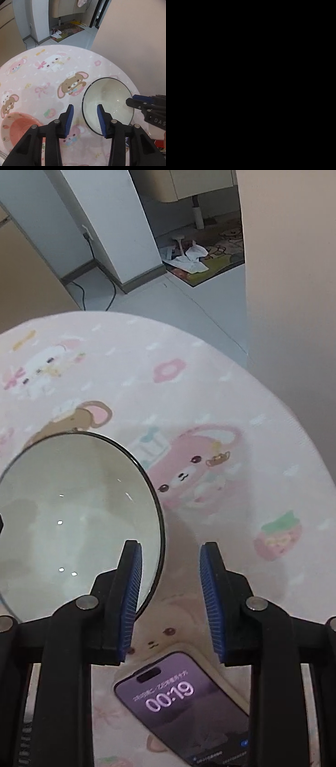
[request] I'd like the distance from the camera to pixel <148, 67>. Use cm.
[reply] approx. 25.5cm
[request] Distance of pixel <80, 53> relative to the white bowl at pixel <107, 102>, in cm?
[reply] approx. 17.2cm
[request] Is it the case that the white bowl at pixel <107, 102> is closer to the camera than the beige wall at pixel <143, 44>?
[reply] yes
